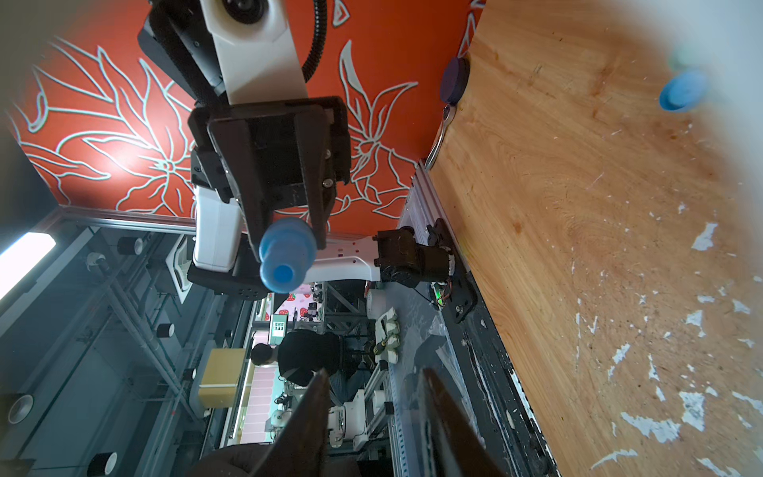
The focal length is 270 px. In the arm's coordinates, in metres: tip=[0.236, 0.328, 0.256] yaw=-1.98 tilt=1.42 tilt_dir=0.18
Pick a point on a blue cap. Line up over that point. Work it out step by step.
Blue cap: pixel (684, 92)
Where the gripper would land: right of the picture
Offset right in the picture ~ 0.038 m, after correcting for the viewing angle (in raw pixels, the point is left of the landing spot)
Offset up in the picture ~ 0.188 m
Picture right, in the arm's axes = (cos(yaw), sin(yaw)) = (cos(-1.98), sin(-1.98)) = (-0.398, -0.917)
Picture up, in the arm's axes = (-sin(yaw), cos(yaw)) = (0.917, -0.398)
Move = offset right * picture right + offset up * picture up = 0.038 * (-0.398, -0.917) + 0.188 * (0.917, -0.398) = (0.157, -0.110) m
Target = tip + move = (0.236, 0.328) + (0.157, -0.110) = (0.393, 0.218) m
Length of the move = sqrt(0.157**2 + (-0.110)**2) = 0.192 m
Already lined up (within 0.02 m)? 0.192 >= 0.02, so no
